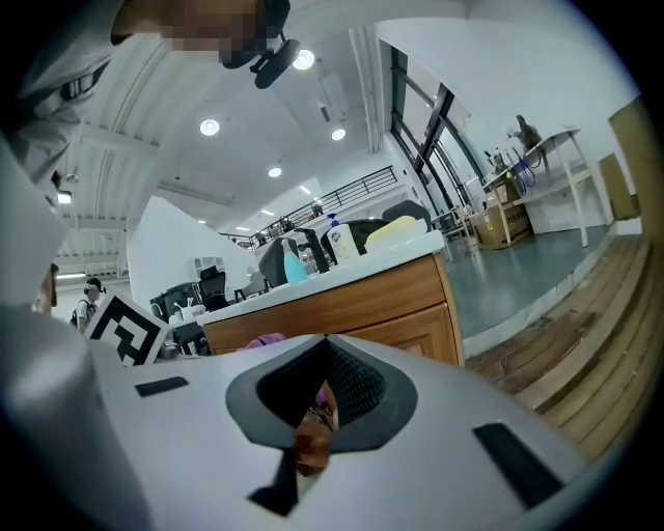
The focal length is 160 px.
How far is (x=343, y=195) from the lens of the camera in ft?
20.143

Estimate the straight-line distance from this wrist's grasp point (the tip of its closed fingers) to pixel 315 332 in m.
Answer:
0.157

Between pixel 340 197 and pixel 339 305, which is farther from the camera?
pixel 340 197

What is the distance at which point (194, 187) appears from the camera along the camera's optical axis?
4.228m

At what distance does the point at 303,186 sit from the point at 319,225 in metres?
1.764

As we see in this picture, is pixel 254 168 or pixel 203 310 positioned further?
pixel 254 168

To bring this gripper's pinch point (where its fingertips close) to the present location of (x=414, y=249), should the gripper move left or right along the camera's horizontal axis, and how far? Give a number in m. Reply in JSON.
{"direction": "right", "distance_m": 0.120}

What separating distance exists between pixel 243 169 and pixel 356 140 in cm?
428.8

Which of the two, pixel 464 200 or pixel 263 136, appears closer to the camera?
pixel 464 200

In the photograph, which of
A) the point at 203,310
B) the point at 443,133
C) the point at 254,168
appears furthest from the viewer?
the point at 254,168

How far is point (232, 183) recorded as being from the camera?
192.08 inches

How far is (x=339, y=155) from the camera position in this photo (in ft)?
18.139

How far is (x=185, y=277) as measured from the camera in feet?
8.960

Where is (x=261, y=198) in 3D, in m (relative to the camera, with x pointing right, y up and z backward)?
(-2.837, 2.593, -6.048)

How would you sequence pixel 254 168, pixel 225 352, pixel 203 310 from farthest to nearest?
1. pixel 254 168
2. pixel 203 310
3. pixel 225 352

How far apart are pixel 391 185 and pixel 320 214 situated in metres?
3.092

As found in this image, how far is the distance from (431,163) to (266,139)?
4959 mm

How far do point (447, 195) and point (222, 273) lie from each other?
5.303m

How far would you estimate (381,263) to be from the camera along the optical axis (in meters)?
0.208

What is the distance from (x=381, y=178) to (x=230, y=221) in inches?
260.82

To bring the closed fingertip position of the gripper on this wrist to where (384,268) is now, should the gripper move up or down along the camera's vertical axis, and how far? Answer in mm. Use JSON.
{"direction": "up", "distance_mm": 42}

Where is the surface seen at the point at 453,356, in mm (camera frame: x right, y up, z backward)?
(191, -148, -180)

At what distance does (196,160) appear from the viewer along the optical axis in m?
3.531

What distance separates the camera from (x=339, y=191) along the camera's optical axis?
6.144m

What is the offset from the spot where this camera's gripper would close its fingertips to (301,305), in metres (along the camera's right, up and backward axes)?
(-0.040, -0.022, -0.146)

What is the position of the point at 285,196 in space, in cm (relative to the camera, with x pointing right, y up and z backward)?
(-179.7, 262.7, -607.5)

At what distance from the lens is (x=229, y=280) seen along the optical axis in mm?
3989
